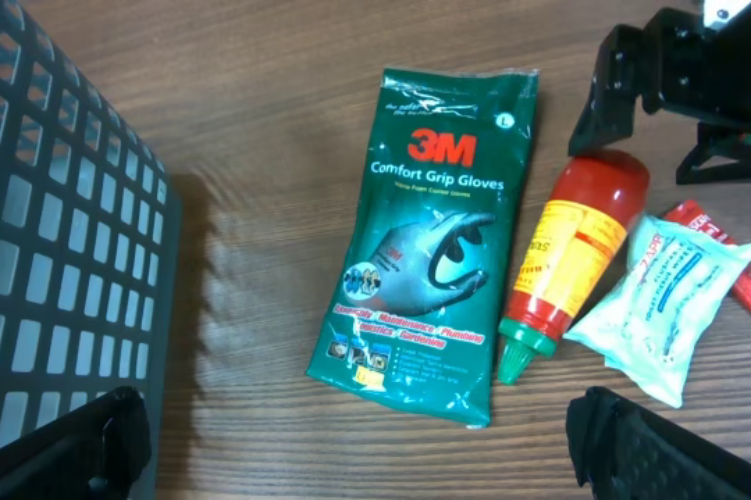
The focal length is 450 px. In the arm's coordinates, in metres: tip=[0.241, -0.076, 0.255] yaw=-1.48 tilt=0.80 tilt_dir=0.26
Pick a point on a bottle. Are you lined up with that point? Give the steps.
Bottle: at (594, 206)
Where the gripper would land if lowered straight down: (425, 408)
Offset right in the image ≈ 0.120 m
Offset up in the image ≈ 0.129 m
Image right, in the arm's axes = (cos(yaw), sin(yaw)) = (cos(-1.48), sin(-1.48)) = (0.091, -0.996)
Image up, in the arm's axes = (-sin(yaw), cos(yaw)) = (0.996, 0.091)
Move = offset right · image right + offset up · image up = 0.120 · (0.091, -0.996) + 0.129 · (0.996, 0.091) = (0.139, -0.108) m
Goal = tip + move = (0.241, -0.076) + (0.139, -0.108) = (0.380, -0.184) m
Length of the move = √(0.139² + (-0.108)²) = 0.176 m
Lined up (within 0.02 m)? 0.176 ≥ 0.02, so no
